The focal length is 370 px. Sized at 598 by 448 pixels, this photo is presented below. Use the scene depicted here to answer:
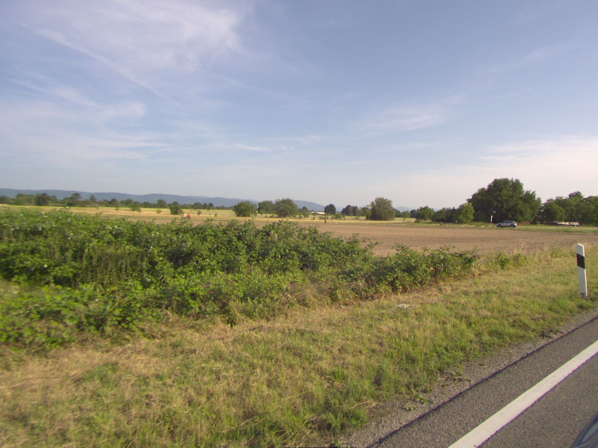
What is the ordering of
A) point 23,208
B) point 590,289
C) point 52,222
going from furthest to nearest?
point 23,208, point 52,222, point 590,289

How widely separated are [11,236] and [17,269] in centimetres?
236

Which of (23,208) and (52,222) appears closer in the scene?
(52,222)

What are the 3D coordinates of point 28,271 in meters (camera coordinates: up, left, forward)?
(-1.46, 8.61, 12.34)

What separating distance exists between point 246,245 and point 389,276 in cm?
514

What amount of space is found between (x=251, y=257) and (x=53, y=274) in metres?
5.42

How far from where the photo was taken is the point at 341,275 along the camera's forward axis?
8791mm

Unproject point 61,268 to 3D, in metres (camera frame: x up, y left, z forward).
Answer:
(-1.21, 6.76, 10.98)

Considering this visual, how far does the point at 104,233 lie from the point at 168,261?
4.52 m

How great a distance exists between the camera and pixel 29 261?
38.0 ft

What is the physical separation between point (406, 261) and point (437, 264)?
88 cm

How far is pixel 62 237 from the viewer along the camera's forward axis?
14284 mm

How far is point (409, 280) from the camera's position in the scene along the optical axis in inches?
395

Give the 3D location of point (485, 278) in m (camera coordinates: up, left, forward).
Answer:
(-1.45, -5.12, 9.95)

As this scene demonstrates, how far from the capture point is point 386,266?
9.33 meters

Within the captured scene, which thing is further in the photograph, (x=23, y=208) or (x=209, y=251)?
(x=23, y=208)

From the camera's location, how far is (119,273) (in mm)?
11121

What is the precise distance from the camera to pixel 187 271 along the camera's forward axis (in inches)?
427

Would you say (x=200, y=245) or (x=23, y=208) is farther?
(x=23, y=208)

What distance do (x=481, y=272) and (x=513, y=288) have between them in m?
4.11

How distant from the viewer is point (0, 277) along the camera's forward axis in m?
11.6

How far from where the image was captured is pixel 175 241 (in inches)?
500

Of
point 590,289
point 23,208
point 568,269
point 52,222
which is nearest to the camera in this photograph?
point 590,289
